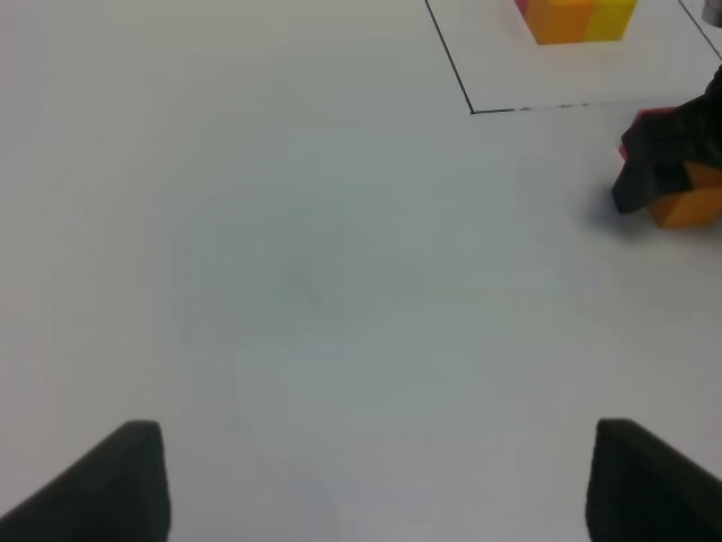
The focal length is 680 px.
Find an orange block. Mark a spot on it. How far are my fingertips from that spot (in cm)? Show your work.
Where the fingertips would meet: at (386, 442), depth ≈ 12.4 cm
Orange block: at (557, 22), depth ≈ 58.4 cm
Forward = object depth − fingertip depth = 58.4 − 12.4 = 46.0 cm
Right of the fingertips ≈ 15.8 cm
Down from the fingertips ≈ -24.4 cm
Distance = √(forward² + right² + down²) = √(46.0² + 15.8² + (-24.4)²) = 54.4 cm
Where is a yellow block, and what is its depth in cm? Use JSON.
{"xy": [605, 31], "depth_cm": 59.9}
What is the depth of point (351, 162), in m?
0.50
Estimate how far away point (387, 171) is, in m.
0.50
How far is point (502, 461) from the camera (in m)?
0.37
